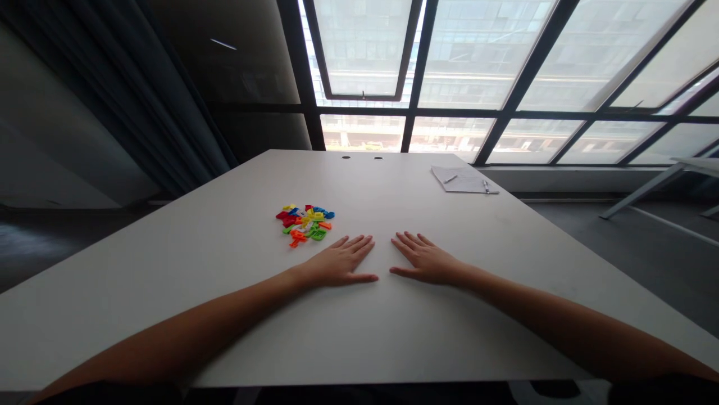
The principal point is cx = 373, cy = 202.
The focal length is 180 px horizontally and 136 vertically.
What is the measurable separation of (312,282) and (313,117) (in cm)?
168.2

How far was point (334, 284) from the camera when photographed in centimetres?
32.5

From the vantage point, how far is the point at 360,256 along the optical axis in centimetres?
39.1

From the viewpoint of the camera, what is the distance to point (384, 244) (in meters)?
0.448

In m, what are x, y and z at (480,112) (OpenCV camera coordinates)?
(0.939, -1.046, 1.545)

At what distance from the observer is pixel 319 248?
431 millimetres

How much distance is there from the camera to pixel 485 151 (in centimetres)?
172.9

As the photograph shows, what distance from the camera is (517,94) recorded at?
137.4 centimetres

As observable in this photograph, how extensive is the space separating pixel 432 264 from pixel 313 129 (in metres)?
1.710

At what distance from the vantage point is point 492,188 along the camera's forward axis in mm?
729

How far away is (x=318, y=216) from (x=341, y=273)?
0.248 metres

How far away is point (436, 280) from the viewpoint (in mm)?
335

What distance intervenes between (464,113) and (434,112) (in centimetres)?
28.5

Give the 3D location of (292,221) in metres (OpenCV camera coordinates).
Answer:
(-0.233, 0.071, 0.501)

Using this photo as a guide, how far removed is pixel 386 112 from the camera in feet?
4.795

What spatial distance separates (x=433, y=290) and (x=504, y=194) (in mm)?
604

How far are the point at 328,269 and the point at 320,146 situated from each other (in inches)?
64.57

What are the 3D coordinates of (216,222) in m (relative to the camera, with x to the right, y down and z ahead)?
(-0.643, 0.110, 0.719)
